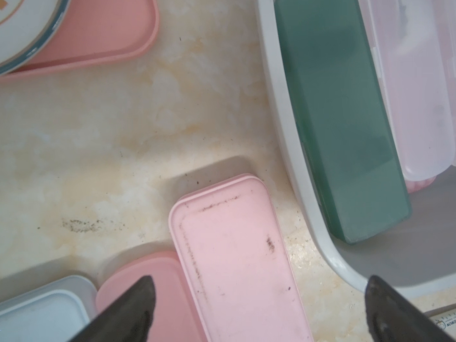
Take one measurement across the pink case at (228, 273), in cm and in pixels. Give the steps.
Physical size: about 8.6 cm
Edge pixels: (190, 286), (286, 254)
Size in pixels = sqrt((286 - 190)^2 + (286 - 254)^2) = 101 px
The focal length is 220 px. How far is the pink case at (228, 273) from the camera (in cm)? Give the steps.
Distance = focal length * physical size / size in pixels = 220 * 8.6 / 101 = 18.7 cm
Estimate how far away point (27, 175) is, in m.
0.182
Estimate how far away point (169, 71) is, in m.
0.200
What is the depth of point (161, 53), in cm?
19.8
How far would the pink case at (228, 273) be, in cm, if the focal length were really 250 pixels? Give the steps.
Distance = focal length * physical size / size in pixels = 250 * 8.6 / 101 = 21.3 cm
